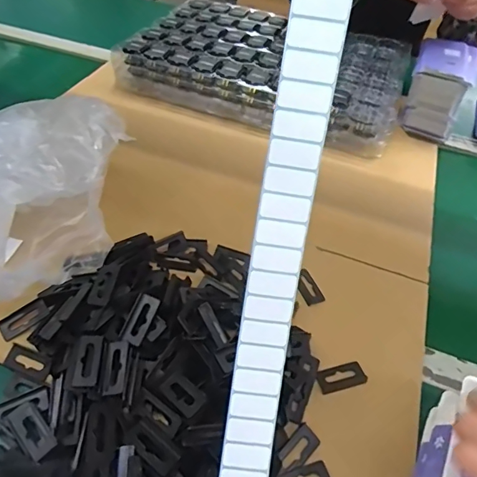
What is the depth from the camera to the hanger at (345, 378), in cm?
42.3
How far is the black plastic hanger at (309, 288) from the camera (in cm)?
49.4
